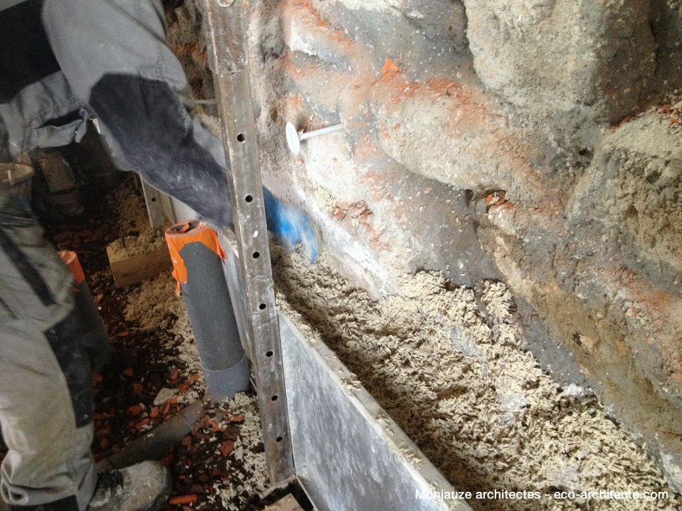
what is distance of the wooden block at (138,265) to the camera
1.60 m
